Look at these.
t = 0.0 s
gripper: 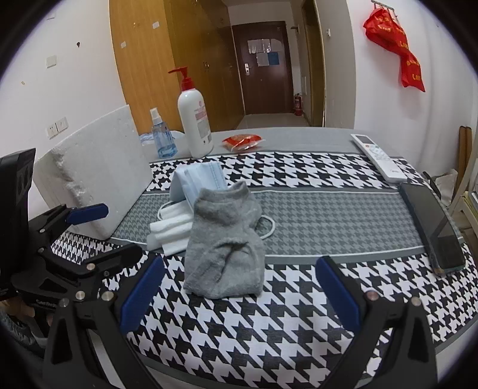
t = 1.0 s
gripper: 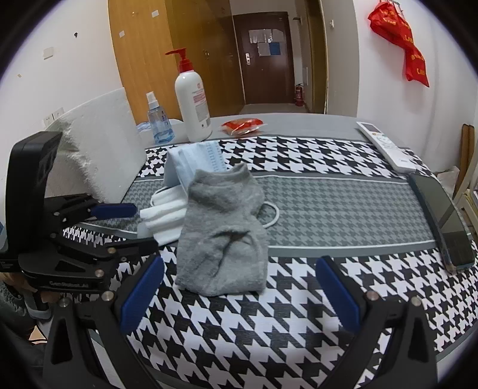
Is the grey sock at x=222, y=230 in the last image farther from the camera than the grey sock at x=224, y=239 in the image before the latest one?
No.
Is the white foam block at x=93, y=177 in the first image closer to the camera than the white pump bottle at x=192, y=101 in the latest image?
Yes.
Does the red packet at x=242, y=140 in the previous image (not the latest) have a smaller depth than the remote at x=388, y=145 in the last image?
No.
